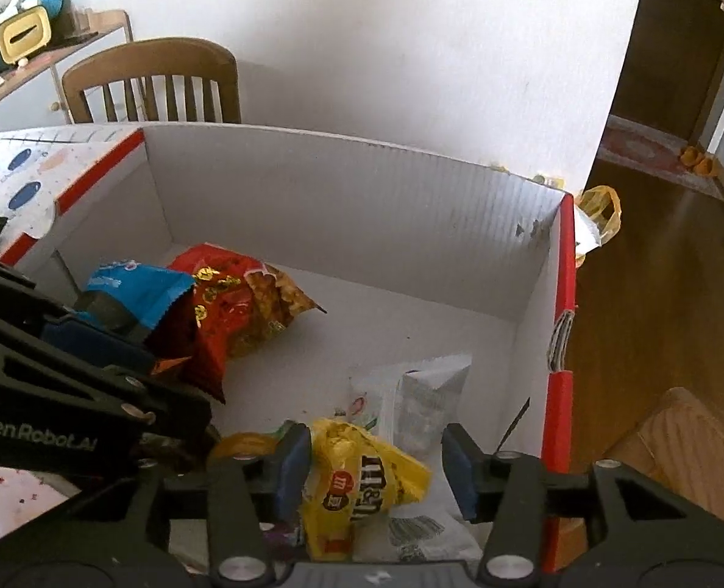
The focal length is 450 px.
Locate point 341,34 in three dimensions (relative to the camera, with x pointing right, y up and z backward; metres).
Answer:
(-0.052, 0.620, -0.961)

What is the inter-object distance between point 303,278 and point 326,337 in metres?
0.054

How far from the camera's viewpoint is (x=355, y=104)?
1.094 metres

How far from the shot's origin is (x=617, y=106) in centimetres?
218.2

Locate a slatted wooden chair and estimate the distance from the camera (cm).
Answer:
(152,55), 73.2 cm

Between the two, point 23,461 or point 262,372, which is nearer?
point 23,461

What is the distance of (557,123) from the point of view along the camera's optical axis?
3.230 ft

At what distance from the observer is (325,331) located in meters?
0.286

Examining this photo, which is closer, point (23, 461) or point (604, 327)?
point (23, 461)

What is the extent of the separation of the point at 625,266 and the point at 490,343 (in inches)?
57.46

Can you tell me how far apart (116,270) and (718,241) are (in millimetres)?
2207

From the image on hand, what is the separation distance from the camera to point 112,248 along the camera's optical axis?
0.277m

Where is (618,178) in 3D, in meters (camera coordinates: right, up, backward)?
(1.198, 0.566, -1.857)

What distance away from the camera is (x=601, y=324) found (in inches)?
49.77

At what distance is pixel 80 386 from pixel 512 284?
239mm

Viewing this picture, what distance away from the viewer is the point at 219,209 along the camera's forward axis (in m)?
0.307

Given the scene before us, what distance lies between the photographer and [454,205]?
247 millimetres

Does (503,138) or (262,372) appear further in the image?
(503,138)
